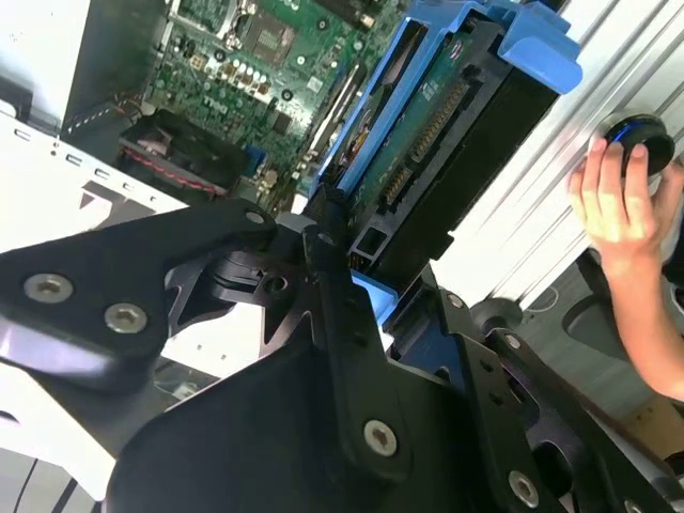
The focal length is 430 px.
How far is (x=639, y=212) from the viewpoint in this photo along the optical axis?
0.423m

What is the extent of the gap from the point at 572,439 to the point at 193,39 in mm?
443

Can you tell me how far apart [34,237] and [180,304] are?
59.5cm

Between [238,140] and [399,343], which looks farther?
[238,140]

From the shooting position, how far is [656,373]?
1.991ft

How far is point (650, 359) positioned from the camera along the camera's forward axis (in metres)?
0.597

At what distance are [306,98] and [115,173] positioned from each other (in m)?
0.203

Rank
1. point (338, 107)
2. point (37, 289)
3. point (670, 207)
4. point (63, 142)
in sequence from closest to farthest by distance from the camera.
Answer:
point (37, 289)
point (63, 142)
point (338, 107)
point (670, 207)

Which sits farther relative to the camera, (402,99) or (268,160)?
(268,160)

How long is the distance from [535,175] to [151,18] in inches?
16.87

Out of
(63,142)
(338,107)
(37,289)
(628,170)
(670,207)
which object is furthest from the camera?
(670,207)

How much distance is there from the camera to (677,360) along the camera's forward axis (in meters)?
0.595

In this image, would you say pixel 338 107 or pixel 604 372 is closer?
pixel 338 107

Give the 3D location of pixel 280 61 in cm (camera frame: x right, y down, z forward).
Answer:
(-5.8, -18.9, 41.4)

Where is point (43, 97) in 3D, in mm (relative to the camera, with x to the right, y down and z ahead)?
(-216, -114, 305)

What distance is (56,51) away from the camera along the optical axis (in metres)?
0.288

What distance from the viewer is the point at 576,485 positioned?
87 millimetres

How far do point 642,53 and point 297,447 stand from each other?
523 mm

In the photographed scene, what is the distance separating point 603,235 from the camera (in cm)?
46.7

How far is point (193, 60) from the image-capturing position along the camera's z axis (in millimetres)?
407

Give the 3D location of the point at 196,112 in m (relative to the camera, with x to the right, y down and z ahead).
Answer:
(-0.151, -0.149, 0.445)

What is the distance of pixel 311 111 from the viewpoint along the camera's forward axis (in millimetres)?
441

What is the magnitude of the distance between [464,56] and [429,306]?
6.8cm
